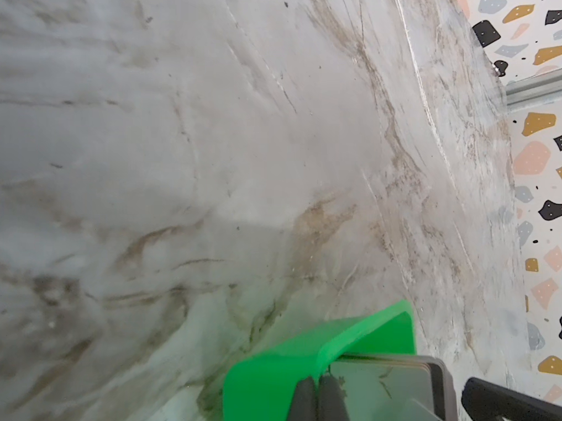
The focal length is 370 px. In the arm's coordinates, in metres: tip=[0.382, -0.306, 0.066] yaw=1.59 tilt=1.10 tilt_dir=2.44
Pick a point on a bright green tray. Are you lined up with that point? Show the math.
Bright green tray: pixel (261, 379)
Where the gripper would land, going straight down: (195, 374)
Error right in the picture ≈ 0.007 m
Error up in the picture ≈ 0.000 m
Picture right, in the arm's axes = (cos(yaw), sin(yaw)) = (cos(1.59), sin(1.59)) = (-0.019, 1.000)
Picture up, in the arm's axes = (-sin(yaw), cos(yaw)) = (-1.000, -0.019)
Move = error right · picture right + error up · picture up = 0.007 · (-0.019, 1.000) + 0.000 · (-1.000, -0.019) = (0.000, 0.007) m
New position = tip + move = (0.382, -0.306) + (0.000, 0.007) = (0.382, -0.299) m
Distance to move = √(0.000² + 0.007²) = 0.007 m
Lined up (within 0.02 m)? 0.007 < 0.02, so yes
